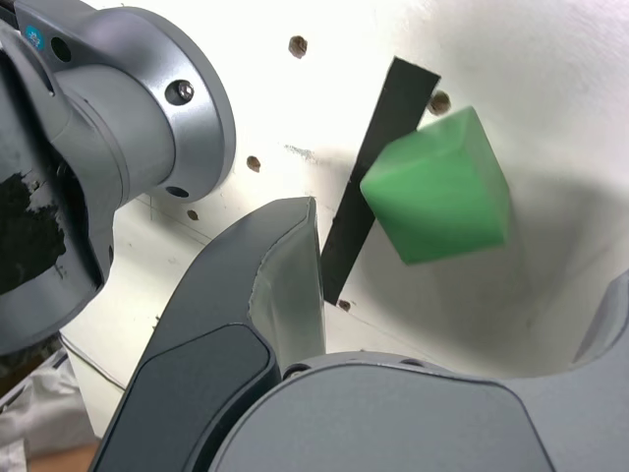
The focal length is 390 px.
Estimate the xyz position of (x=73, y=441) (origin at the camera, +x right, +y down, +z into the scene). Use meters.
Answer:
(-0.549, 0.470, 0.875)

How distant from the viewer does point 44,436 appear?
864 mm

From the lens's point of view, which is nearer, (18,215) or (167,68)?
(18,215)

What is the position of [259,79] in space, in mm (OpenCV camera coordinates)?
(-24, -74, 179)

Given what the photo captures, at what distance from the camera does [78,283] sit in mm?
164

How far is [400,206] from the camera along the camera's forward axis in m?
0.140

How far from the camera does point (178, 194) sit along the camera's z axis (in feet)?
0.738

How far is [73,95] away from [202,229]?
120 mm

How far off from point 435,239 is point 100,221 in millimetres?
140

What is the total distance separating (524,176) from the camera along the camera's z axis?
15.6cm

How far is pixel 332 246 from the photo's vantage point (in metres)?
0.219

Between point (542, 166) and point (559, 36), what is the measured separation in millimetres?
47

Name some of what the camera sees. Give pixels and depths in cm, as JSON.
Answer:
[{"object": "green cube", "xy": [438, 187], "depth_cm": 13.0}]

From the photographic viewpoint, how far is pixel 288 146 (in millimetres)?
194

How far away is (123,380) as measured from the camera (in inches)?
19.91

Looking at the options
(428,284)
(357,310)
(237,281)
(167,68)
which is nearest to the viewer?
(237,281)

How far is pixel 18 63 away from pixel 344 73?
0.378ft

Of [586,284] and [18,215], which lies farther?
[586,284]
